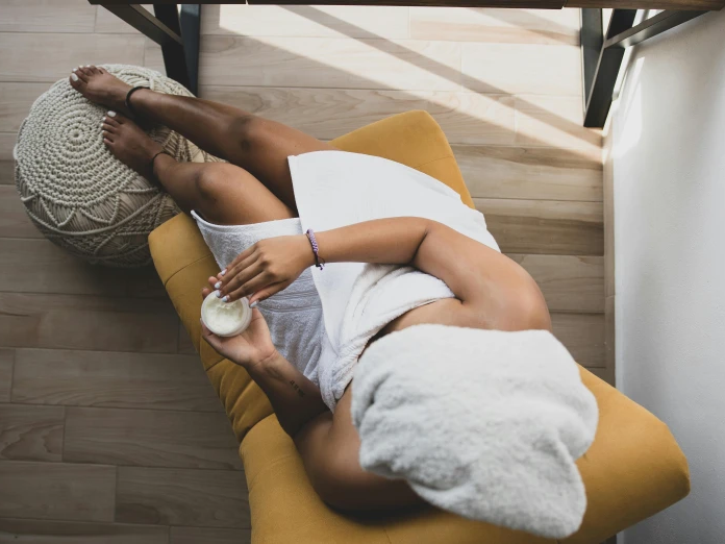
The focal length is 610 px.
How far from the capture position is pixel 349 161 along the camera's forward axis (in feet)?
3.92

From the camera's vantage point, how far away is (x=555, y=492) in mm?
626

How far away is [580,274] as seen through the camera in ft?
5.50

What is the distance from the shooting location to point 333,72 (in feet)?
5.69

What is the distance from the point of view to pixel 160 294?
1666 millimetres

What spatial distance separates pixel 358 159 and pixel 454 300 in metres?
0.38

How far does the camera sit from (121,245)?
1392mm

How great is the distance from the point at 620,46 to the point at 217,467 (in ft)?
4.90

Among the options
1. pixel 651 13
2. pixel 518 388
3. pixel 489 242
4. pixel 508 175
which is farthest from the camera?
pixel 508 175

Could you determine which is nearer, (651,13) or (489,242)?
(489,242)

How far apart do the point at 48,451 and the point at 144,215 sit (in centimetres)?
75

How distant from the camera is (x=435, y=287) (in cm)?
101

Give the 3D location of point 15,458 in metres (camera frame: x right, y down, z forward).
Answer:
(-0.93, 0.50, 1.62)

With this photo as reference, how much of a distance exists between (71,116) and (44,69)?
0.56 meters

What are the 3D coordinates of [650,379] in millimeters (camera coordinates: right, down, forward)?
(668, 250, 1420)

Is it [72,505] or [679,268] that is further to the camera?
[72,505]

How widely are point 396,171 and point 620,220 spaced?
740 mm

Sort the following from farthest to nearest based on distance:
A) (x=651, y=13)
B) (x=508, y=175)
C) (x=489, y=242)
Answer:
(x=508, y=175) → (x=651, y=13) → (x=489, y=242)

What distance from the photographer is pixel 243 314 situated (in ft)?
3.30

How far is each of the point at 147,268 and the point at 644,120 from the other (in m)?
1.34

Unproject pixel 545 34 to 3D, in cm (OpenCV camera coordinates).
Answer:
(52, -68, 175)

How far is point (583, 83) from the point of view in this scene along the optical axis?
1.73m
